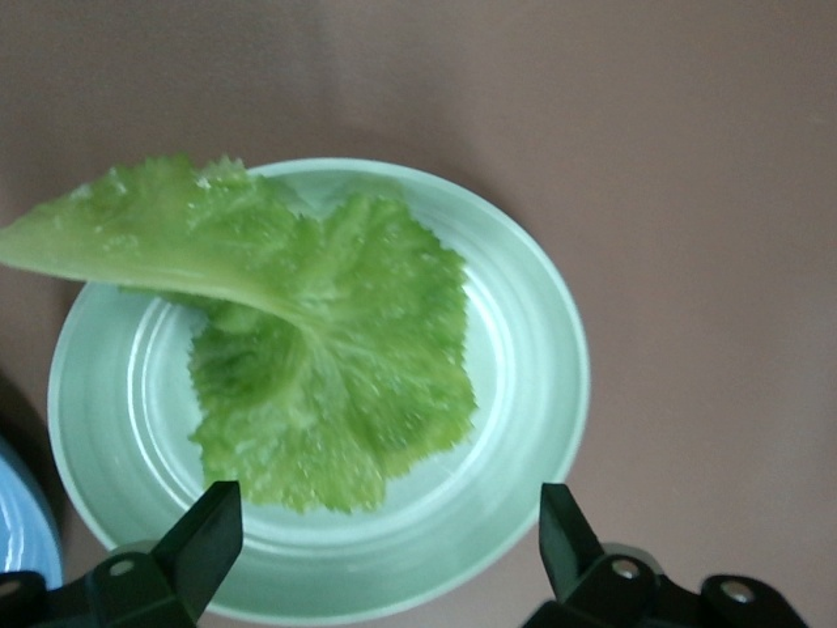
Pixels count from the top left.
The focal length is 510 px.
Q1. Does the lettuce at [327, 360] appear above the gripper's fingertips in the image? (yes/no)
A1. Yes.

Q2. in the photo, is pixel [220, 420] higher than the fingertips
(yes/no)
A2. Yes.

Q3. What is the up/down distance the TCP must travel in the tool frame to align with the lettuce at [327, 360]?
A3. The lettuce at [327, 360] is 4.5 centimeters up.

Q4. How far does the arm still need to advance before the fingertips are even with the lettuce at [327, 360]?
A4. 2.8 centimeters more.

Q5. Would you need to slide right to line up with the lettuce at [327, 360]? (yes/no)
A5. No.

